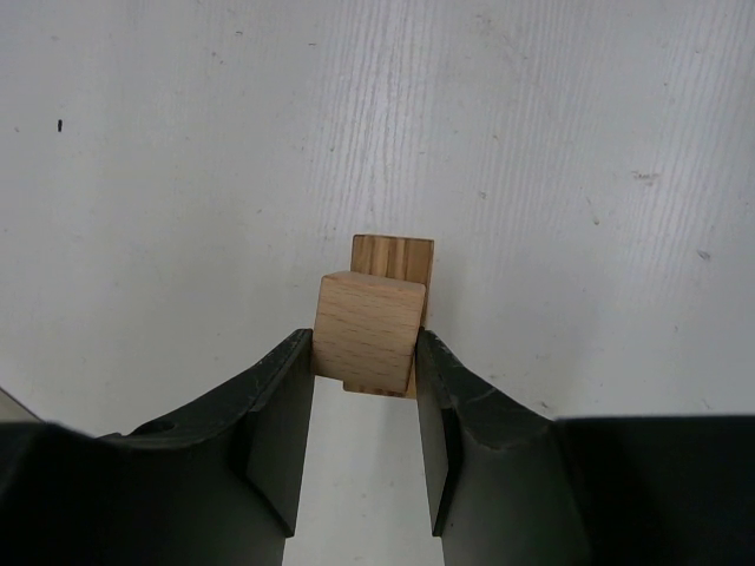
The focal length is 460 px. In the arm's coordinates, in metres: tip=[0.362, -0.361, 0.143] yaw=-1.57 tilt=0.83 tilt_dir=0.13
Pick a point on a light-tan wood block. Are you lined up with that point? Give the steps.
Light-tan wood block: at (368, 317)
Going straight down, the gripper lands at: (362, 339)
Error right in the image: about 0.005 m
Error up in the image: about 0.009 m
Image right, in the arm's axes = (cos(yaw), sin(yaw)) = (cos(-1.57), sin(-1.57)) = (0.001, -1.000)
Image up, in the arm's axes = (-sin(yaw), cos(yaw)) = (1.000, 0.001)
Move = error right * image right + error up * image up = 0.005 * (0.001, -1.000) + 0.009 * (1.000, 0.001) = (0.009, -0.005) m
New position = tip + move = (0.362, -0.361) + (0.009, -0.005) = (0.371, -0.366) m
Length of the move = sqrt(0.009^2 + (-0.005)^2) = 0.010 m
Lined up (within 0.02 m)? 0.010 < 0.02, so yes
